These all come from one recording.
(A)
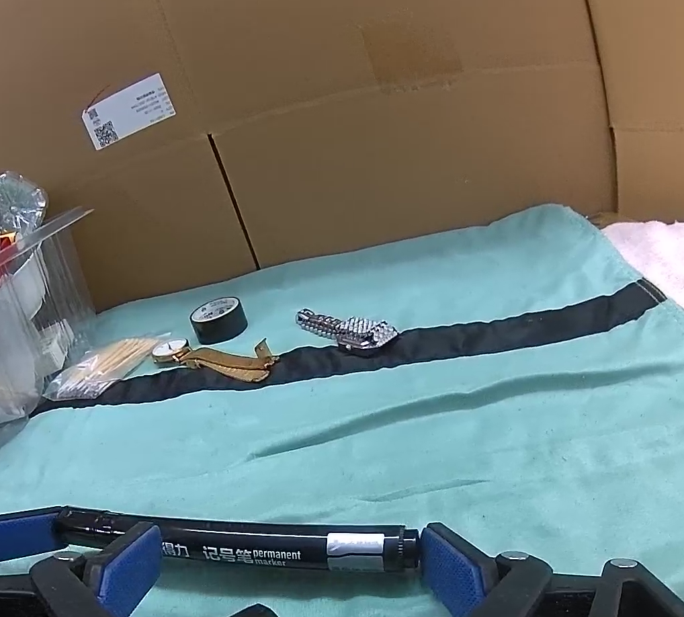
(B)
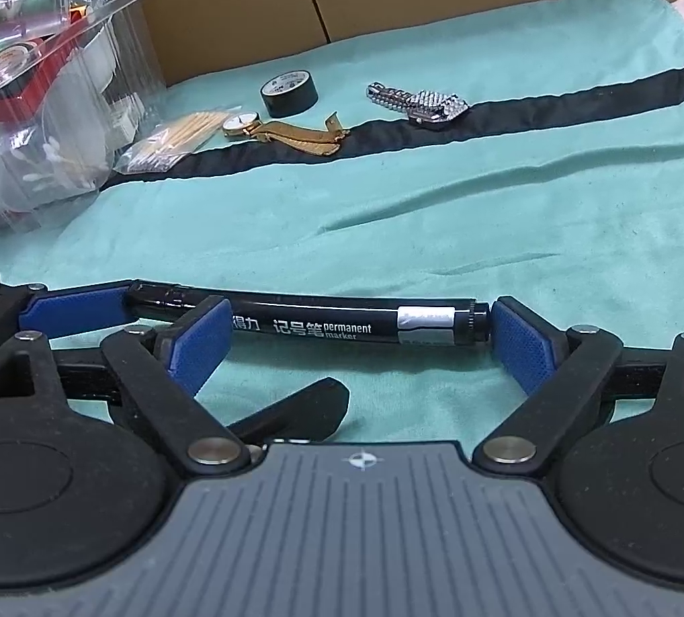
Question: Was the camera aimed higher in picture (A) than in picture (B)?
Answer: yes

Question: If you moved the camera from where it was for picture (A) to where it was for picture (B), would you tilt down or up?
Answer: down

